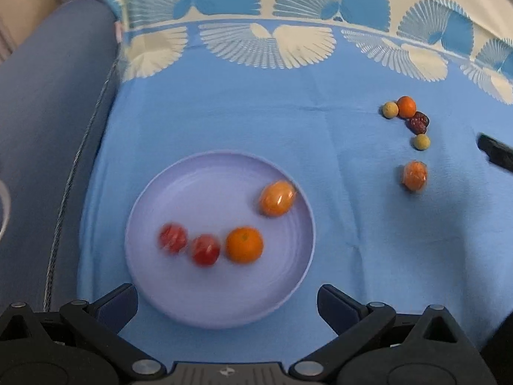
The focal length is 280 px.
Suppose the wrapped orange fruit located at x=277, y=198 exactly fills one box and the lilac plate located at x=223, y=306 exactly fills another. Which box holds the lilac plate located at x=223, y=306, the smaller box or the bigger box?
the bigger box

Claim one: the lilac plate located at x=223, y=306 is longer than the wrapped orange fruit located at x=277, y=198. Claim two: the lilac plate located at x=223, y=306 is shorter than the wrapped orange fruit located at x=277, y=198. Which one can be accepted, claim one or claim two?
claim one

